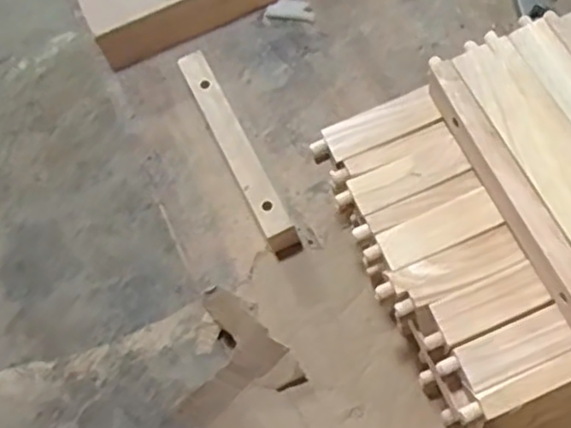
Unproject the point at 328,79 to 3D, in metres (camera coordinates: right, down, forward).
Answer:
(0.047, -0.145, 0.725)

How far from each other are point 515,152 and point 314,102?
277 millimetres

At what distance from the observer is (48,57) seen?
1.830 m

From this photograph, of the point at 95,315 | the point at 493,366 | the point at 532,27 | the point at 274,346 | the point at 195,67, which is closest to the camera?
the point at 493,366

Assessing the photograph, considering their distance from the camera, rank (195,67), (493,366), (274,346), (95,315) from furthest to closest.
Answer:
(95,315)
(195,67)
(274,346)
(493,366)

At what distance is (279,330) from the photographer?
2.055ft

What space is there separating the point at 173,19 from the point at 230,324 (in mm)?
341

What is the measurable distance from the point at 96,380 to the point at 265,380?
0.958m

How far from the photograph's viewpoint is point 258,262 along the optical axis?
648 mm

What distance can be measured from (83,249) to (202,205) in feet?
3.236

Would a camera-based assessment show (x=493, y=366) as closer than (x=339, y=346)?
Yes

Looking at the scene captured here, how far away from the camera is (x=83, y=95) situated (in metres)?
1.756

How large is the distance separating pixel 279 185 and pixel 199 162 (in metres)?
0.092

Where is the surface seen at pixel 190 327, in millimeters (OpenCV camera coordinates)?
(-201, 244, 1488)

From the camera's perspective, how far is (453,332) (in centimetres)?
48.5

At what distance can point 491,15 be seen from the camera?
2.372 ft

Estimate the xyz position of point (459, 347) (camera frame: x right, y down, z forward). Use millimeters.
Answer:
(126, 96, 480)

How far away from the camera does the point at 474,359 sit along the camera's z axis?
18.74 inches

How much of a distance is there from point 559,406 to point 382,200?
0.773 ft

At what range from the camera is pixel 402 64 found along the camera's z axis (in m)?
0.711

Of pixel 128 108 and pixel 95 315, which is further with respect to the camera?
pixel 95 315

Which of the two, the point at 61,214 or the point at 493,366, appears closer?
the point at 493,366

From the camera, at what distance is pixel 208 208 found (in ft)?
2.242
